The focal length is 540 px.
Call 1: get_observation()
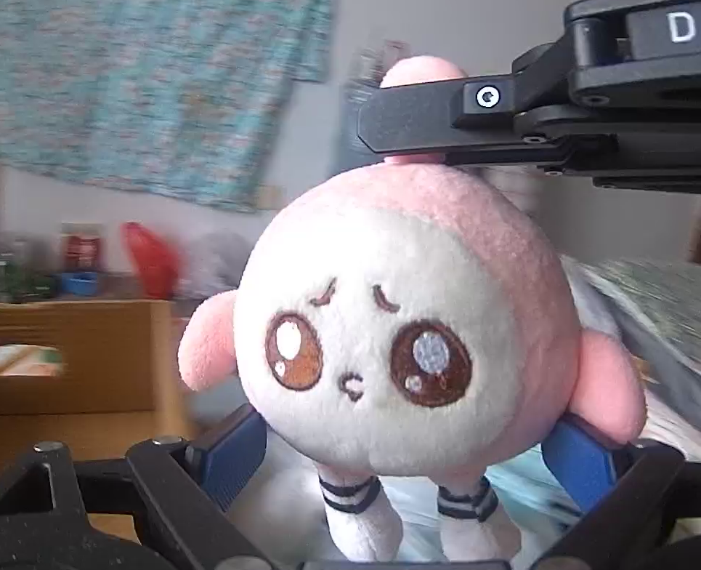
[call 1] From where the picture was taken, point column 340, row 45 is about 1.79 meters away.
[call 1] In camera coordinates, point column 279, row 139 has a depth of 1.87 meters.
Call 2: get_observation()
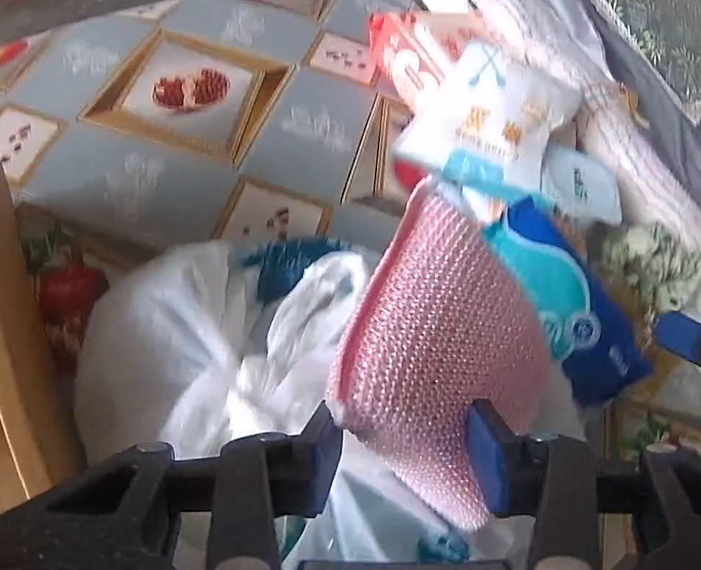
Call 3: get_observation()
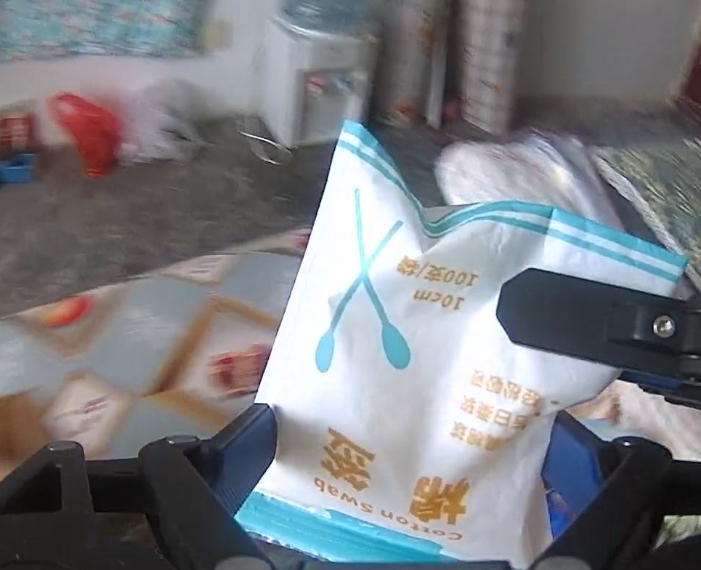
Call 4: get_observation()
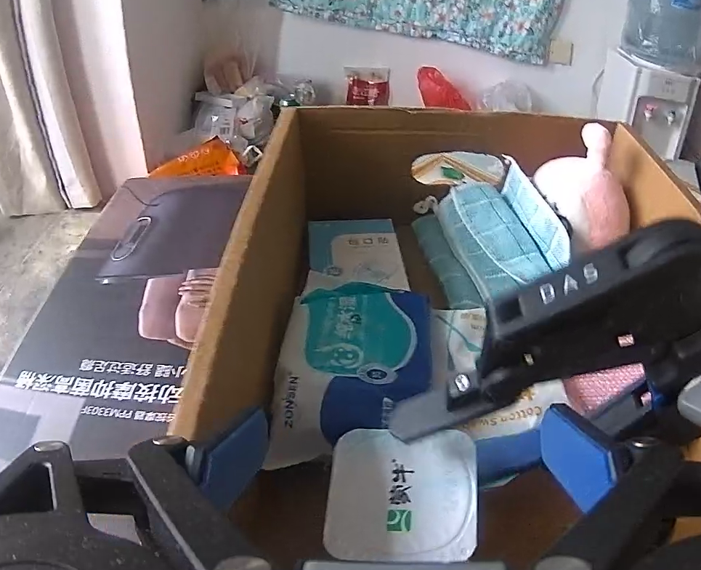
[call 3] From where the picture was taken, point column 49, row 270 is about 1.16 meters away.
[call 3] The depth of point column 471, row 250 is 0.14 meters.
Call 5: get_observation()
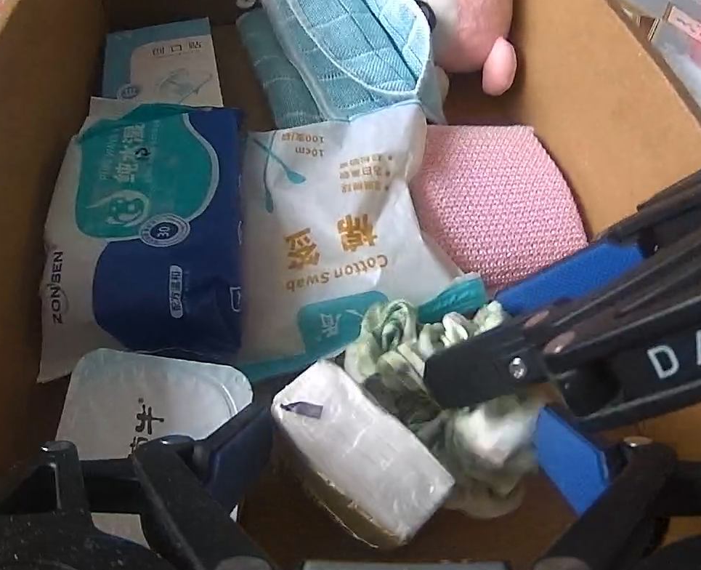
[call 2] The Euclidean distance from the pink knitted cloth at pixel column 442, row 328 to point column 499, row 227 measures 0.19 meters.
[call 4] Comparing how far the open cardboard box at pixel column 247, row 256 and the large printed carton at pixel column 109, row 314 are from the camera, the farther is the large printed carton.
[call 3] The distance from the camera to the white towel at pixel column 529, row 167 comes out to 0.56 meters.
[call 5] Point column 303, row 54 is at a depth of 0.30 meters.
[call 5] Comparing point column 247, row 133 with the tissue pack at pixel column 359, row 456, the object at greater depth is point column 247, row 133.
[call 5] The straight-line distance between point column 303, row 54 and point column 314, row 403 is 0.24 meters.
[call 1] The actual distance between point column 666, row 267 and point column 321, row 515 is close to 0.82 meters.
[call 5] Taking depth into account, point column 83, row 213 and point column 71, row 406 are 0.09 meters apart.
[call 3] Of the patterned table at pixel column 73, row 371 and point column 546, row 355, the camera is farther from the patterned table at pixel column 73, row 371.
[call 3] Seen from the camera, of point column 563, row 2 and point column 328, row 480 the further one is point column 563, row 2.
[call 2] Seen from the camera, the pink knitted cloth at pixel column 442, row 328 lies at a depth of 0.14 meters.
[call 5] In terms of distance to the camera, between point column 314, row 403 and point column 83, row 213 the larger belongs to point column 83, row 213.
